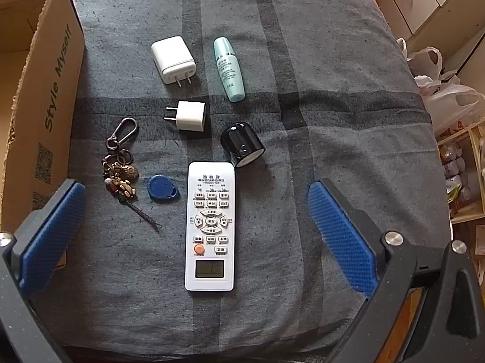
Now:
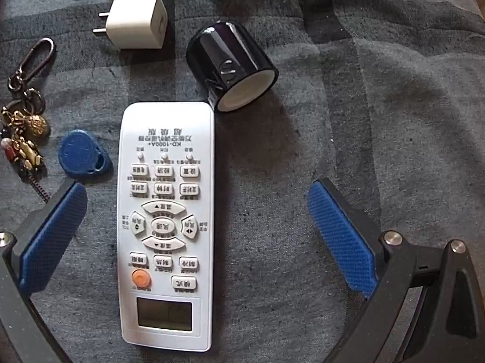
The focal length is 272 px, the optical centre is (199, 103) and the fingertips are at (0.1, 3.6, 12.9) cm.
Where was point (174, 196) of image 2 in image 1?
[216, 206]
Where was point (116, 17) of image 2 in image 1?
[181, 114]
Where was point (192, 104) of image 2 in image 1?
[224, 164]
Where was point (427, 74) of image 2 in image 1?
[352, 144]
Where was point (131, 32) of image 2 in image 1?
[190, 123]
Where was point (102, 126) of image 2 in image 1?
[173, 173]
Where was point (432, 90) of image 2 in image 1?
[354, 153]
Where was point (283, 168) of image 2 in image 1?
[266, 195]
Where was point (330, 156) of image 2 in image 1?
[290, 189]
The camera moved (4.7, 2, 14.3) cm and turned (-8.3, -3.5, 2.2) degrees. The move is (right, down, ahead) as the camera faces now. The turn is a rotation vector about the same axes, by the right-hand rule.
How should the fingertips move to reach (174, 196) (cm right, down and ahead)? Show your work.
Match in image 1: (216, 206)
Lens distortion: small
With the camera's turn undone = (216, 206) rotated by (8.3, 3.5, -2.2) degrees = (235, 162)
Shift in x = 235 - 174 = 61 px
Pixels from centre = 235 - 199 = 36 px
Depth = (focal length · move right - pixels from centre · move ahead) / shift = (272 · 4.7 - 36 · 14.3) / 61 = (1278.4 - 514.8) / 61 = 763.6 / 61 = 12.5 cm
Right of the camera ≈ -1.2 cm
Down from the camera ≈ 4.5 cm
Offset = (right, down, depth) - fingertips = (-1.2, 4.5, 12.5) - (0.1, 3.6, 12.9) = (-1.3, 0.9, -0.4) cm
Would closing now pinch that exact spot? yes
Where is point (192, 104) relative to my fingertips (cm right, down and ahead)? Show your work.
Match in image 1: (224, 164)
Lens distortion: small
With the camera's turn undone = (224, 164) rotated by (8.3, 3.5, -2.2) degrees = (242, 123)
Shift in x = 242 - 192 = 50 px
Pixels from centre = 242 - 199 = 43 px
Depth = (focal length · move right - pixels from centre · move ahead) / shift = (272 · 4.7 - 43 · 14.3) / 50 = (1278.4 - 614.9) / 50 = 663.5 / 50 = 13.3 cm
Right of the camera = (x - centre x) · depth / focal length = (192 - 199) · 13.3 / 272 = -0.3 cm
Down from the camera = (y - centre y) · depth / focal length = (104 - 103) · 13.3 / 272 = 0.0 cm
Offset = (right, down, depth) - fingertips = (-0.3, 0.0, 13.3) - (0.1, 3.6, 12.9) = (-0.4, -3.6, 0.4) cm
Would closing now pinch that exact spot? no
